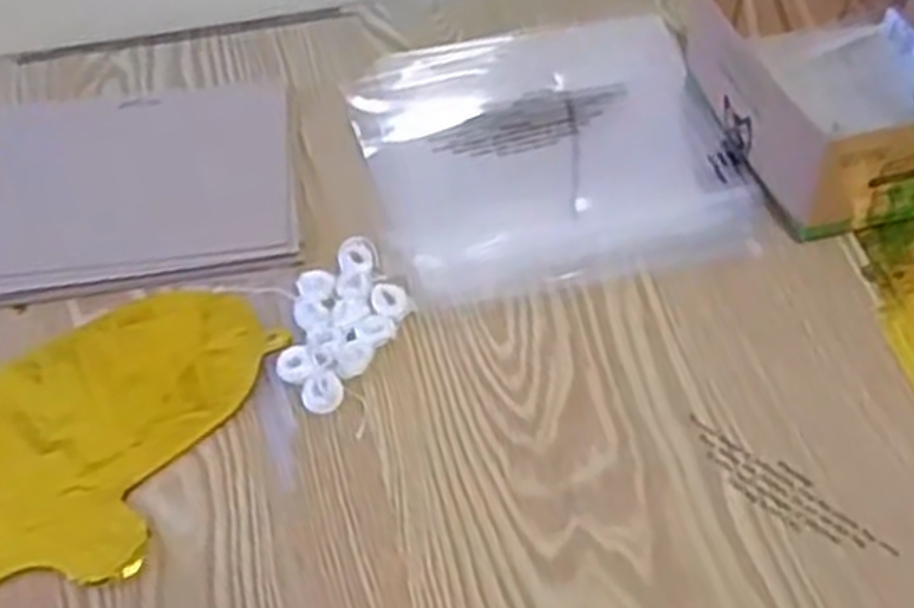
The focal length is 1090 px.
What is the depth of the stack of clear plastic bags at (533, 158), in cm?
67.1
